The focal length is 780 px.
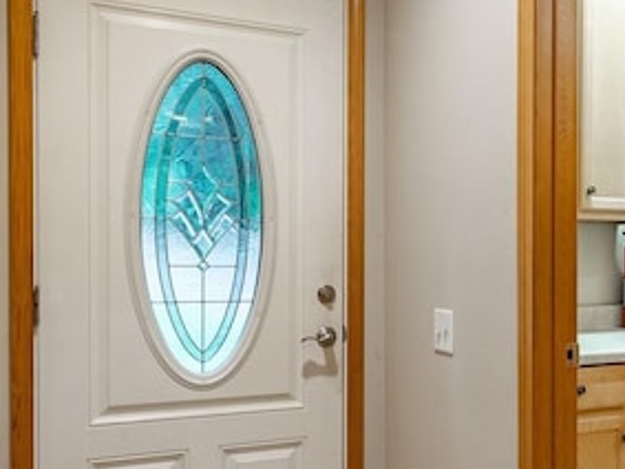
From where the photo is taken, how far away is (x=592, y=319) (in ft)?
9.52

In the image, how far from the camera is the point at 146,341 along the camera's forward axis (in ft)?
8.15

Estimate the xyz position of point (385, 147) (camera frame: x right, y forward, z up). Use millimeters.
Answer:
(256, 2698, 300)

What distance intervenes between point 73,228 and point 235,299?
0.51 m

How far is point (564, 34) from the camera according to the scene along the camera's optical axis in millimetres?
1832

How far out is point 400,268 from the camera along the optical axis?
2557 mm

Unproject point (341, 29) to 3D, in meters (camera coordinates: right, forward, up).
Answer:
(0.11, 2.70, 0.69)

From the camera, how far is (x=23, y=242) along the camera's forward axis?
236cm

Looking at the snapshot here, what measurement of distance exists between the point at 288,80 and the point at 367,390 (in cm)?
107

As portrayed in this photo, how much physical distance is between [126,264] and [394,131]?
946mm

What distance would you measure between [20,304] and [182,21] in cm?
97

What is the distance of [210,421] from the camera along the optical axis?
2520 millimetres

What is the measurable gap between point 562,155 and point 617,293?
1.35 metres

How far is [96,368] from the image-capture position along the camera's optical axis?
2.45m

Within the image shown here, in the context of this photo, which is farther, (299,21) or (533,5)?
(299,21)

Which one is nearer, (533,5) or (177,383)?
(533,5)

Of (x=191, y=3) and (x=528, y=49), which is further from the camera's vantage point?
(x=191, y=3)

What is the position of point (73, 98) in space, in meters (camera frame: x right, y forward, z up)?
(-0.68, 2.46, 0.39)

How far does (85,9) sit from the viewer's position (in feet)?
8.14

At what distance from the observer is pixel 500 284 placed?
1962mm

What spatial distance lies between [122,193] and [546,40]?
1.35 metres
